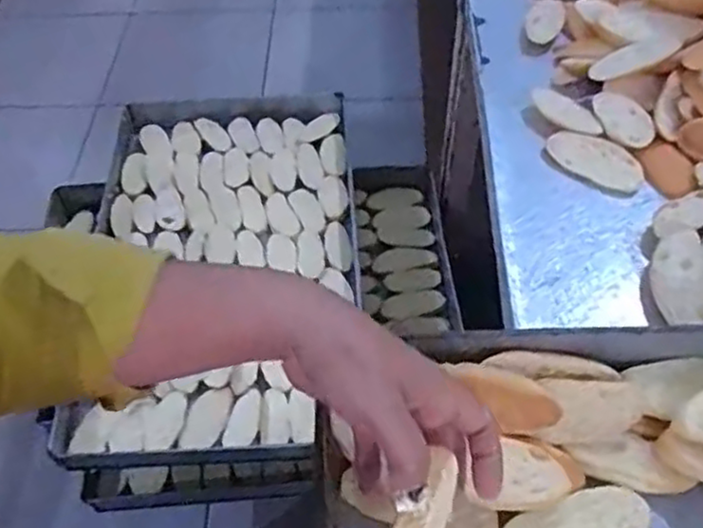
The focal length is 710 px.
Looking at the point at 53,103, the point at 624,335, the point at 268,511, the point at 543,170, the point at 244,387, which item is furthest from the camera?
the point at 53,103

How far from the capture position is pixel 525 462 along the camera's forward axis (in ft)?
1.417

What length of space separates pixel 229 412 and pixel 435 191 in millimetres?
469

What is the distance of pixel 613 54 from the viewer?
691 mm

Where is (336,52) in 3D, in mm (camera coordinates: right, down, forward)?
(-46, -630, 2114)

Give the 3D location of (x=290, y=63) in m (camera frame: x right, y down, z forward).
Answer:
(-0.174, -0.573, 2.020)

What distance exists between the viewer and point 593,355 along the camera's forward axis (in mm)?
473

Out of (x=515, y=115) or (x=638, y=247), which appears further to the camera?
(x=515, y=115)

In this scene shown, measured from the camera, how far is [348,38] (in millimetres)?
2135

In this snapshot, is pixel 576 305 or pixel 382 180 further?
pixel 382 180

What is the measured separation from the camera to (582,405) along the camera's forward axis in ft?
1.503

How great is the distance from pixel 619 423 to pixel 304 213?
663mm

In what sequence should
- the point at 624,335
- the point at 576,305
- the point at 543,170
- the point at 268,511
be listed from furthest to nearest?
1. the point at 268,511
2. the point at 543,170
3. the point at 576,305
4. the point at 624,335

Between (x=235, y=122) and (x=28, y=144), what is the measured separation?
0.962 meters

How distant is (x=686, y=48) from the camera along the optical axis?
2.213 feet

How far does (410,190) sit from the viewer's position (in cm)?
116.2

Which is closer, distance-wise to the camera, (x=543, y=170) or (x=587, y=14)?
(x=543, y=170)

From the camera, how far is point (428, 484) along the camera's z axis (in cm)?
34.3

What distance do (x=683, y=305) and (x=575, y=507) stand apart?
18.8 cm

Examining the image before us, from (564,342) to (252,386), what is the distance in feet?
1.580

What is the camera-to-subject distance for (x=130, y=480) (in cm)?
87.2

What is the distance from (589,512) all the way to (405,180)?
775 millimetres

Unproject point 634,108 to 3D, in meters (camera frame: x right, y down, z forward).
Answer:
(0.263, -0.145, 0.672)
